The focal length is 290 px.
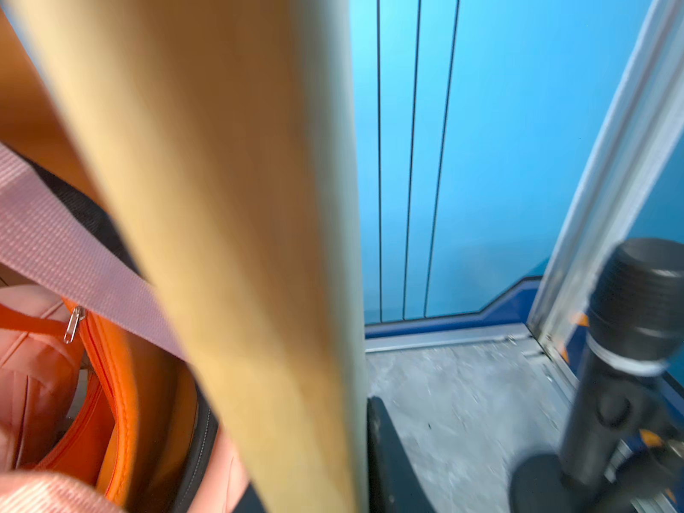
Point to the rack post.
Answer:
(220, 222)

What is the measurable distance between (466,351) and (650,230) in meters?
0.25

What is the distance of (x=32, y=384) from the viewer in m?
0.21

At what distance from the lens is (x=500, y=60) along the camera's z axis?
292mm

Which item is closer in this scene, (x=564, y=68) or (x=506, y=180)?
(x=564, y=68)

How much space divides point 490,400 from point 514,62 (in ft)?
1.24

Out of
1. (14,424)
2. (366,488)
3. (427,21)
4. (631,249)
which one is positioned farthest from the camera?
(427,21)

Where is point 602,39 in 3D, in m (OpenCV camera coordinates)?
(0.258, -0.201, 0.289)

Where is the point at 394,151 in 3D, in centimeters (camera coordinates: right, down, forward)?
(6.0, -11.4, 33.4)

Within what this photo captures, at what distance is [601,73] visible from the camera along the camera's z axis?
1.007ft

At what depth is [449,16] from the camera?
10.57 inches

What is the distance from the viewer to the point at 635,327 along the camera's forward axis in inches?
6.61

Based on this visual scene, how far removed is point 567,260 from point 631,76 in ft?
0.67

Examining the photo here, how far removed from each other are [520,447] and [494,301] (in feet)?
0.66

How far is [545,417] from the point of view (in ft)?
1.23

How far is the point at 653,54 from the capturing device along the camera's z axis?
275 mm

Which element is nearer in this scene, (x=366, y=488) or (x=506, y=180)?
(x=366, y=488)

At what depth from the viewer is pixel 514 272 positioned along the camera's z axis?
453mm
